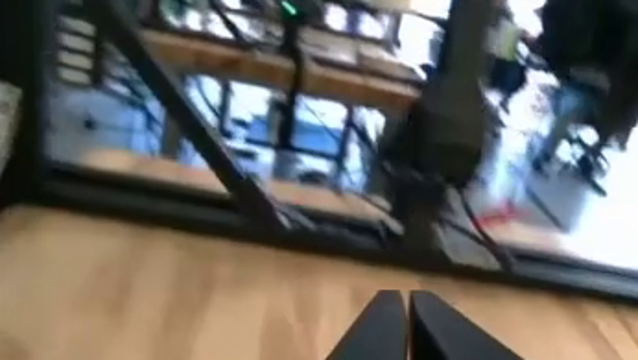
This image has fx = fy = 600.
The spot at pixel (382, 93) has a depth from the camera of 1.5 m.
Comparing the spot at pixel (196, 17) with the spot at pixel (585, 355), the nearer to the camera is the spot at pixel (585, 355).
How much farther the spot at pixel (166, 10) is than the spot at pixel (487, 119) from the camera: 1.2 m.
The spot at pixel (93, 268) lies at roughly 0.5 m from the camera.
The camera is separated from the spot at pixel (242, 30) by 1.7 m.
